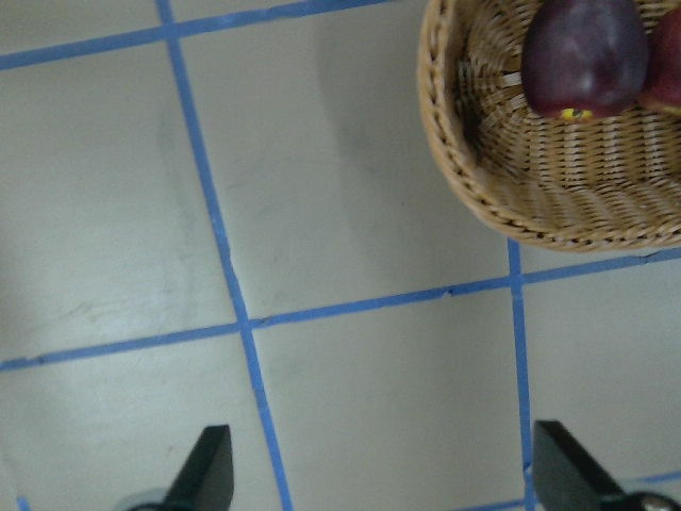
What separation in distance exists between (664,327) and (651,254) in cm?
7.2

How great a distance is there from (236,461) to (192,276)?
0.184m

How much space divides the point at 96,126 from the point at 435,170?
0.860 ft

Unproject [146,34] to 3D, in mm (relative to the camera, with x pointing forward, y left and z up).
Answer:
(356, 142, 159)

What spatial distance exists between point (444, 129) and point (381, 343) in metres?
0.199

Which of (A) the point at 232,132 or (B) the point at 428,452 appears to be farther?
(B) the point at 428,452

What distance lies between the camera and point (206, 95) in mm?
370

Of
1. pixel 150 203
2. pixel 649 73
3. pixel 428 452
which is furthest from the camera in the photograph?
pixel 428 452

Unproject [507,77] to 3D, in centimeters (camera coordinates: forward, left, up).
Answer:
(37.0, -12.3, 13.3)

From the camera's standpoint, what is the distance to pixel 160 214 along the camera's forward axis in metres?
0.393

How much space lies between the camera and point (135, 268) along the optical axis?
40.5cm

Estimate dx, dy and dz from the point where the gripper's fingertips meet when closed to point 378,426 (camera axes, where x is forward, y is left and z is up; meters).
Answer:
(0.298, -0.021, -0.100)

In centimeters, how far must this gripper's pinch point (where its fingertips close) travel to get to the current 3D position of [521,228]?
21.8

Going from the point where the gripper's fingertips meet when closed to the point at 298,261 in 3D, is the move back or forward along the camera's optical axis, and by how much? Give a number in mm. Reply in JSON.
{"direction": "forward", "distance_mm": 249}

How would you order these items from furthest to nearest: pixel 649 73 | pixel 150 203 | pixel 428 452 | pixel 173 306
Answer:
pixel 428 452 > pixel 173 306 > pixel 150 203 > pixel 649 73

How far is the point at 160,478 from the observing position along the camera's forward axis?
1.518 ft

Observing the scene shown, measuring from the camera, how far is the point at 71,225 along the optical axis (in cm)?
39.2

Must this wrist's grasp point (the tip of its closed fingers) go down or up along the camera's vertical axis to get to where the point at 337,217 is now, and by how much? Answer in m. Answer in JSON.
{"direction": "up", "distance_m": 0.088}

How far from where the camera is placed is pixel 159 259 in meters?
0.403

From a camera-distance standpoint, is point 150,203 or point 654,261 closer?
point 150,203

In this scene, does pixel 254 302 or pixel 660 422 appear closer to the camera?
pixel 254 302

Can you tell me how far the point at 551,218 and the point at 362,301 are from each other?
0.163m

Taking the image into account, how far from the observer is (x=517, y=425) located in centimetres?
46.5

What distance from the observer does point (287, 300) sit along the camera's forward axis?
0.419m

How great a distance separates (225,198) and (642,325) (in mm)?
380

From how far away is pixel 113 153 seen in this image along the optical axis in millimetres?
379

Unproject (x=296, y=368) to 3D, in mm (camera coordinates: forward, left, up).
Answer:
(437, 41, -100)
